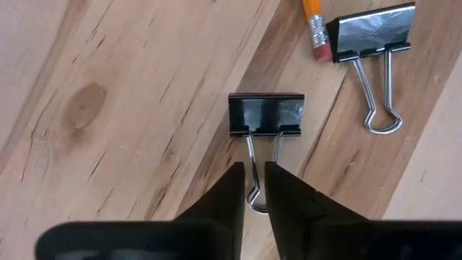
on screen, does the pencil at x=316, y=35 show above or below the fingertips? The pencil at x=316, y=35 appears above the fingertips in the frame.
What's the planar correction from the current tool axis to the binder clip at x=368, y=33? It's 4.7 centimeters right and 6.0 centimeters up in the gripper's frame.
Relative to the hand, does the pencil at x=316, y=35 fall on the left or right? Confirmed: right.
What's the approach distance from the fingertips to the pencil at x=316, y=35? 2.0 centimeters more.
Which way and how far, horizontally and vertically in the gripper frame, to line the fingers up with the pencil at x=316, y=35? The in-plane displacement from the gripper axis to the pencil at x=316, y=35 amounts to 2.7 centimeters right and 5.9 centimeters up.
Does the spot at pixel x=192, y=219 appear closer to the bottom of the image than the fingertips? Yes.
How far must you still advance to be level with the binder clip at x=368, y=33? 1.3 centimeters ahead.
